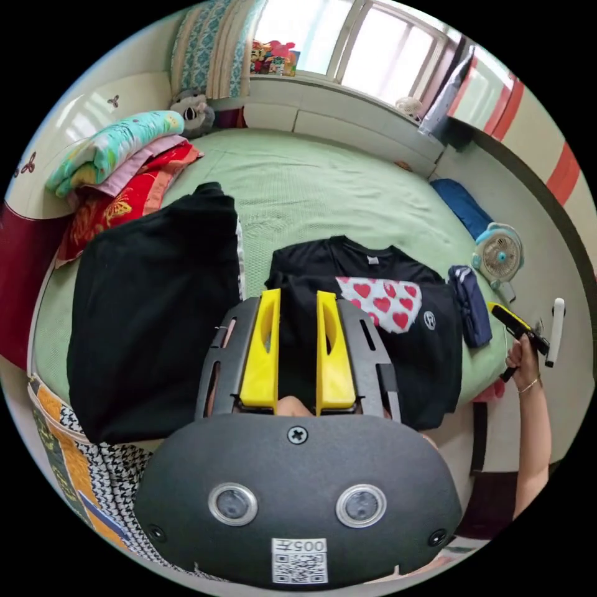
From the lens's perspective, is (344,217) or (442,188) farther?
(442,188)

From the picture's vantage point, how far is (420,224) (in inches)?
29.15

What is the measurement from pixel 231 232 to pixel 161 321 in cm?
17.4

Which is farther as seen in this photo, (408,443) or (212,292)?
(212,292)

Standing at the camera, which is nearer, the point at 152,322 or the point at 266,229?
the point at 152,322

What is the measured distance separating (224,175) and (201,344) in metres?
0.77

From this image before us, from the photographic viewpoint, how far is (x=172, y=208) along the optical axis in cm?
23.7

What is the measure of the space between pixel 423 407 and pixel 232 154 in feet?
4.63

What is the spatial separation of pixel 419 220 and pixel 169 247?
106.7 cm

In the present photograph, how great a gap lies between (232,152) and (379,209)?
901 mm

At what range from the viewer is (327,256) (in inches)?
19.26

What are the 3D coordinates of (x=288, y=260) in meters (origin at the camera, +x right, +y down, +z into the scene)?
(-0.034, -0.107, 0.440)

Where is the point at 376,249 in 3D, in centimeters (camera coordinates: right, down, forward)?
(25.5, -17.9, 55.3)

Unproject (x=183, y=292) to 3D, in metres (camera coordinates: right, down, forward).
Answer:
(-0.181, -0.014, 0.231)

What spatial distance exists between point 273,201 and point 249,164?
0.39 meters

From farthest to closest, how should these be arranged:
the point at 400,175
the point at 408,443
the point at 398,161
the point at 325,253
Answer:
1. the point at 398,161
2. the point at 400,175
3. the point at 325,253
4. the point at 408,443

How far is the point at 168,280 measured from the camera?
22.3cm

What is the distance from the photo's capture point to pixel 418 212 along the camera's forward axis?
32.02 inches

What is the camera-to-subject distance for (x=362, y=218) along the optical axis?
621mm

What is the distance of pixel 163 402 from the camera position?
0.590ft

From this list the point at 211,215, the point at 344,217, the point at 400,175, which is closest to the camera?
the point at 211,215

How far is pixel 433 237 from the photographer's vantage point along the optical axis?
2.338 feet

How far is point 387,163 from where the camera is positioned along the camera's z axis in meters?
1.23
